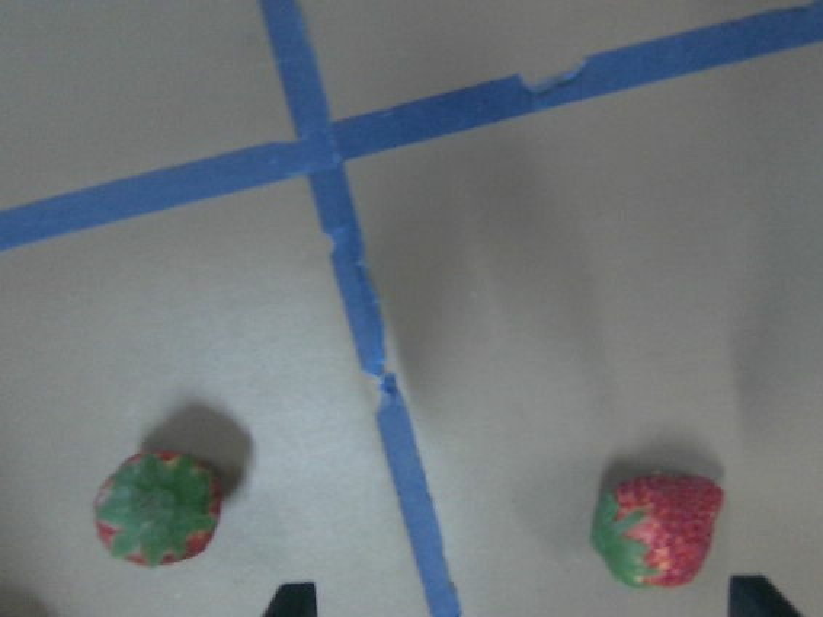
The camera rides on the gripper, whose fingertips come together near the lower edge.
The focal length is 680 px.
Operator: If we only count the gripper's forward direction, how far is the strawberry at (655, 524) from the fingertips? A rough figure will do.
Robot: About 2 cm.
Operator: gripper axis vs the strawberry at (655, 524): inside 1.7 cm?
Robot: Nope.
